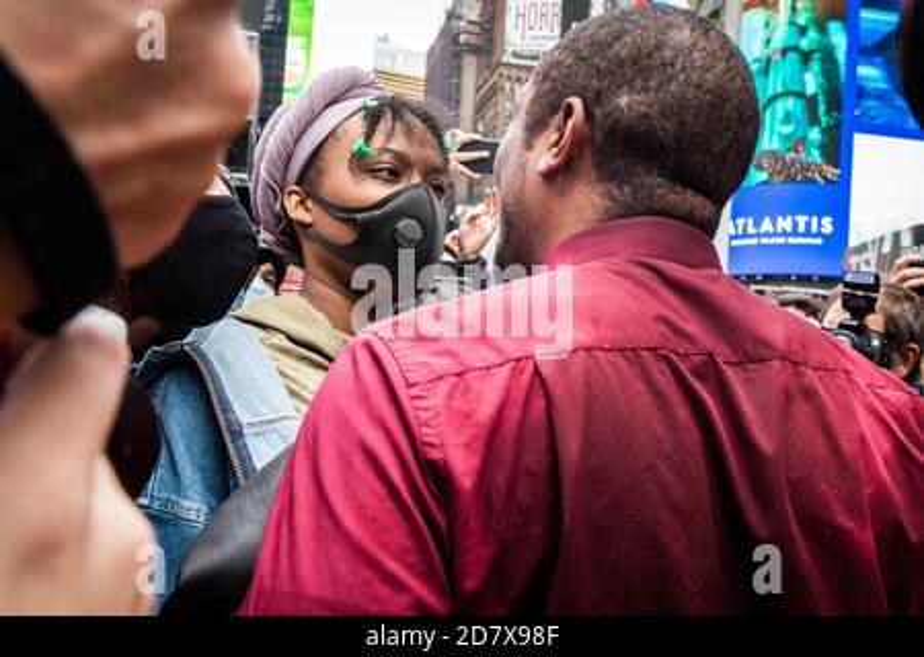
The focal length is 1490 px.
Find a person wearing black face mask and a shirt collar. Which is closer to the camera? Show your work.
Person wearing black face mask: pixel (286, 343), depth ≈ 164.0 cm
Shirt collar: pixel (639, 243), depth ≈ 131.5 cm
Comparison: 131.5 < 164.0
Answer: shirt collar
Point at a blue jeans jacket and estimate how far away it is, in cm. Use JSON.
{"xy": [208, 430], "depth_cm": 149.9}
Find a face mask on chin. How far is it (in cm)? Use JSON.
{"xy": [391, 233], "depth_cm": 175.5}
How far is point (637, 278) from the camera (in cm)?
128.1
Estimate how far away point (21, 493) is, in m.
0.82
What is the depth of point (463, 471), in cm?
117.7
